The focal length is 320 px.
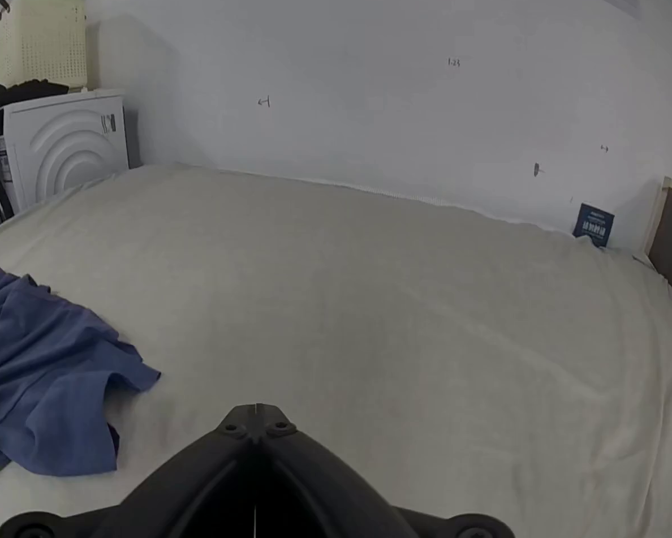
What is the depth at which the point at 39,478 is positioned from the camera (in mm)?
145

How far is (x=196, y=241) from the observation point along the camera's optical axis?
1.740 feet

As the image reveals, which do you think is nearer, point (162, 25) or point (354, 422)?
point (354, 422)

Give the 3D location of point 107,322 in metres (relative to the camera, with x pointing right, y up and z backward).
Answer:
(-0.278, -0.067, -0.322)

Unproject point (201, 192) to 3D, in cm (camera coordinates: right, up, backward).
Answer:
(-34.9, 20.6, -77.7)

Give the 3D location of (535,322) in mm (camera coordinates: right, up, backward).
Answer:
(320, -80, -450)

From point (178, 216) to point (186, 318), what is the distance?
0.355 meters

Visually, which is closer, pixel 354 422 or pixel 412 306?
pixel 354 422

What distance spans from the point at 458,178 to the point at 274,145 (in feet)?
2.166

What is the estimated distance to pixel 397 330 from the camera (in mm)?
394

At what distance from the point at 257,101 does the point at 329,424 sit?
1.116 m

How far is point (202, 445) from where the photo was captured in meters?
0.075

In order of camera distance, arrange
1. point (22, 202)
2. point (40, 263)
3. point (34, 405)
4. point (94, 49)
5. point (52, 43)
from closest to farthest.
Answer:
point (34, 405) → point (40, 263) → point (22, 202) → point (52, 43) → point (94, 49)

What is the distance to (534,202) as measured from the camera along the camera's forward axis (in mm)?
1002

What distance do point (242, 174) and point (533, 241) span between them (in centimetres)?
89.5

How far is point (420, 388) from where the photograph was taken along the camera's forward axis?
12.56 inches

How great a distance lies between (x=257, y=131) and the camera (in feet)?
3.604

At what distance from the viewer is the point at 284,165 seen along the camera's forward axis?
1140 mm

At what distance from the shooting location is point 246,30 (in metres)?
0.927

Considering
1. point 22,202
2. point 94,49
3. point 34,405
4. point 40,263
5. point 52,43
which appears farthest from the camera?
point 94,49

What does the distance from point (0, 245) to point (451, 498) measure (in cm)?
87.1

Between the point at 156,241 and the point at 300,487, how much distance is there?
0.560 meters
